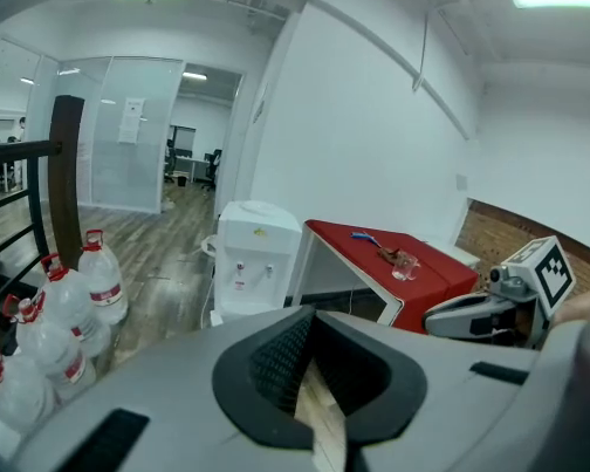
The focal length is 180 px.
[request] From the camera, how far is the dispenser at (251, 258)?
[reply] About 63.9 cm
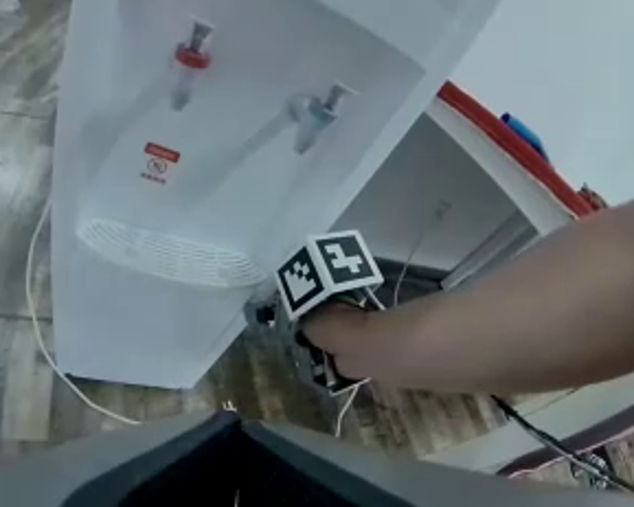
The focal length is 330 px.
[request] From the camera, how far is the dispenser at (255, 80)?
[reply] About 23.7 cm
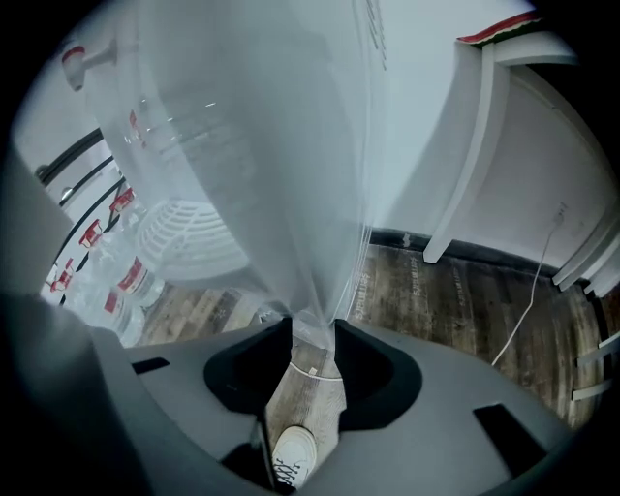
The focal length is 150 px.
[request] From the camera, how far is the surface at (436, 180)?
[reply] About 33.6 cm
